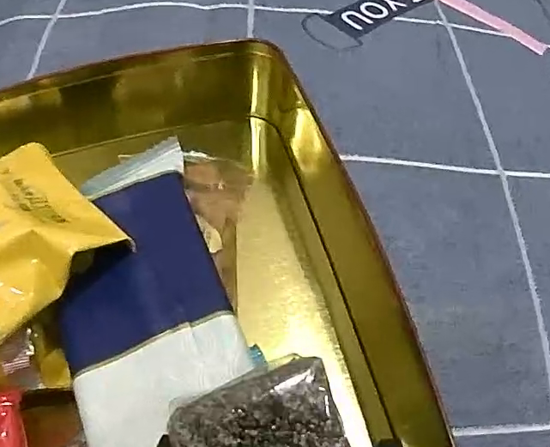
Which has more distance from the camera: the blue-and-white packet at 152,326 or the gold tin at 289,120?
the gold tin
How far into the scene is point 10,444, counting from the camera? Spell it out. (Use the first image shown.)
five inches
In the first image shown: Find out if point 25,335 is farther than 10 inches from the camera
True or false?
false
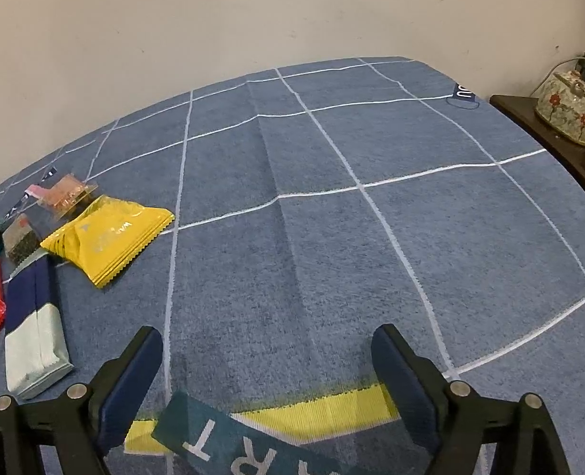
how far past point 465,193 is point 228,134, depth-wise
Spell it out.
three inches
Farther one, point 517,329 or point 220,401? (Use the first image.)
point 517,329
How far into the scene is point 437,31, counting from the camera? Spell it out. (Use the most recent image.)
fourteen inches
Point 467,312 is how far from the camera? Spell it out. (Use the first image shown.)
eight inches
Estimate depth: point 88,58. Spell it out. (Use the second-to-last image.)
eleven inches
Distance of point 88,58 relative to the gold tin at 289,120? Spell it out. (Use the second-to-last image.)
five inches
